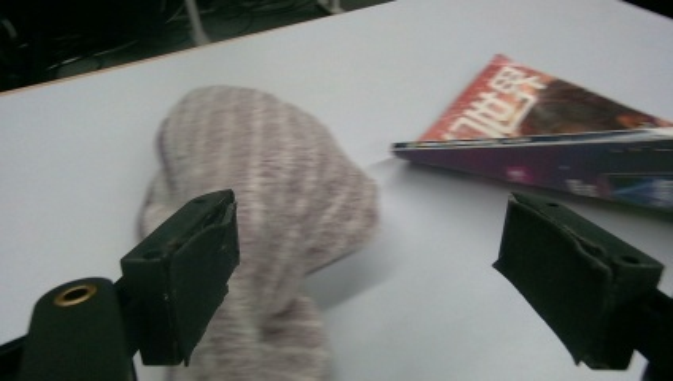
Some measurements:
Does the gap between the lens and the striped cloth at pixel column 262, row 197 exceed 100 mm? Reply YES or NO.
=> YES.
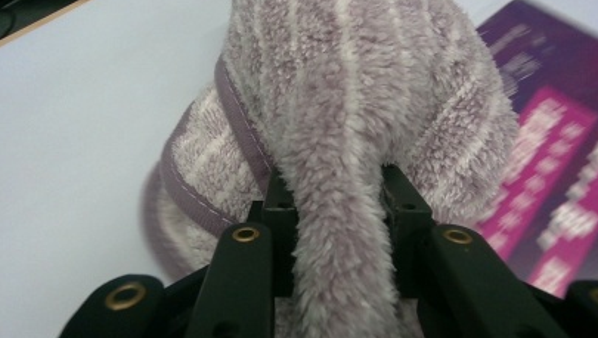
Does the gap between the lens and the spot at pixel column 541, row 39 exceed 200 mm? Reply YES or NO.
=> NO.
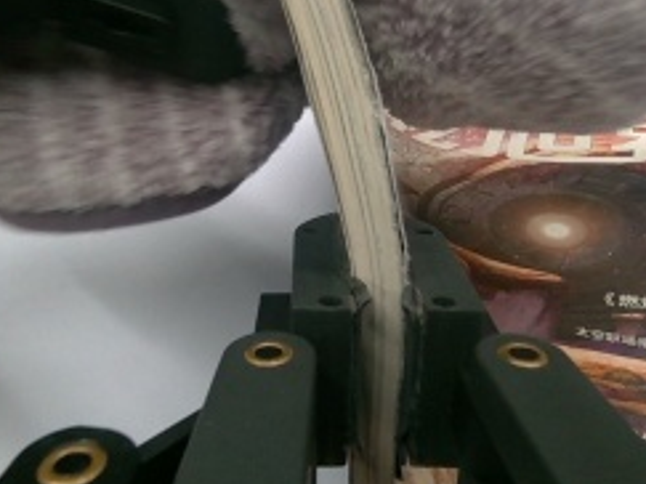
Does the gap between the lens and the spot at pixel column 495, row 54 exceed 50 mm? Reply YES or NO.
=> YES.
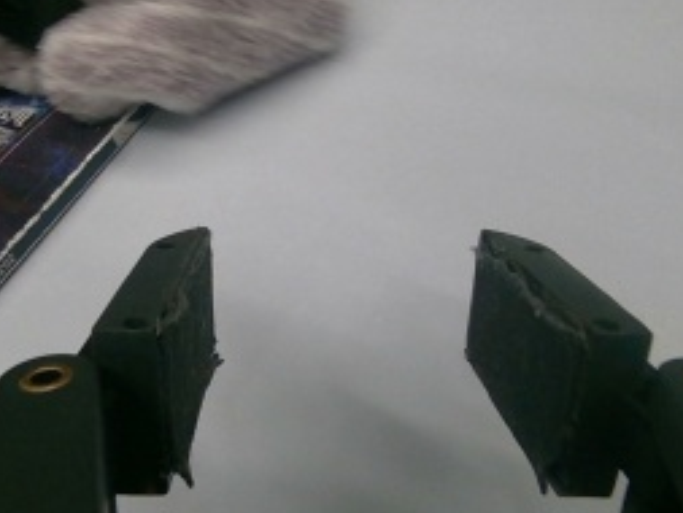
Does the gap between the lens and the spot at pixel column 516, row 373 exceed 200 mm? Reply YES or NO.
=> NO.
